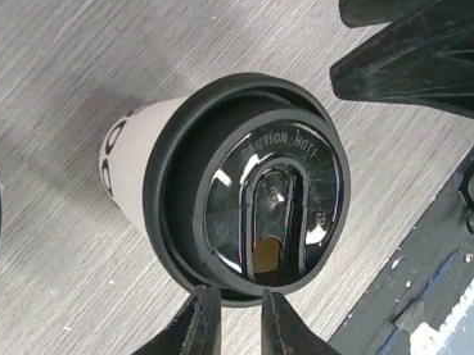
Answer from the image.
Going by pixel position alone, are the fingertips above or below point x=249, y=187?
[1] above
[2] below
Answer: 2
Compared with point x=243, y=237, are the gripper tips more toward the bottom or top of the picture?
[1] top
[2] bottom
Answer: 2
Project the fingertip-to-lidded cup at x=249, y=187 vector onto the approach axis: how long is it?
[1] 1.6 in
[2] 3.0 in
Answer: 1
